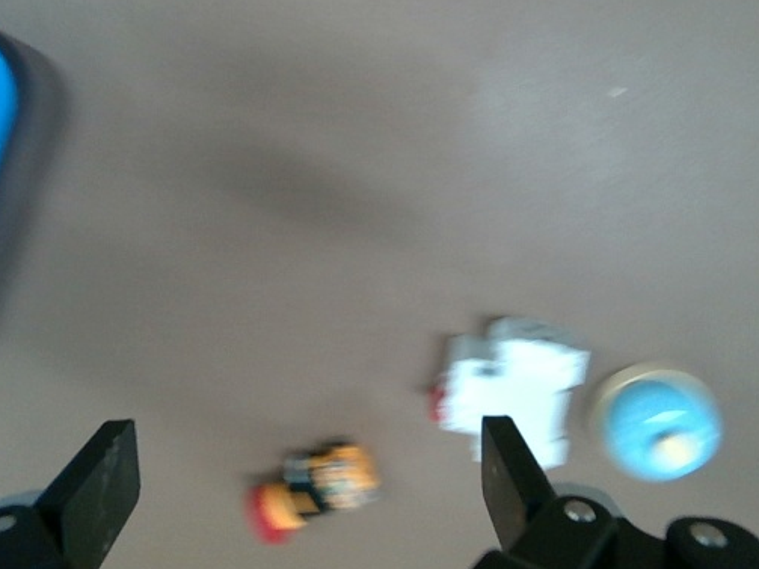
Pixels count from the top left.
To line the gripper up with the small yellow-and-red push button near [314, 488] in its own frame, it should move 0.3 inches to the left and 5.3 inches down.
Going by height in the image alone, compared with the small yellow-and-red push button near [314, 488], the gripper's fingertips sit higher.
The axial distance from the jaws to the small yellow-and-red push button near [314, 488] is 7.3 inches.
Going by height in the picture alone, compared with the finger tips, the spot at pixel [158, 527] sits lower.
